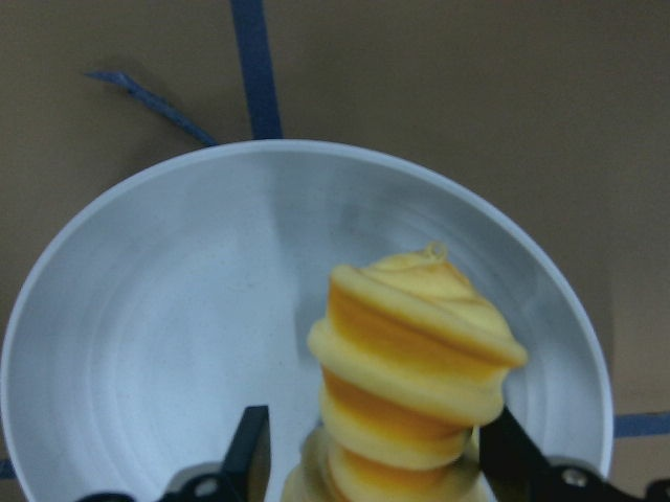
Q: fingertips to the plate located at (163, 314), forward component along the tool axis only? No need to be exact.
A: 2 cm
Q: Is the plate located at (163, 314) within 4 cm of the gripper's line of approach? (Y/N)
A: N
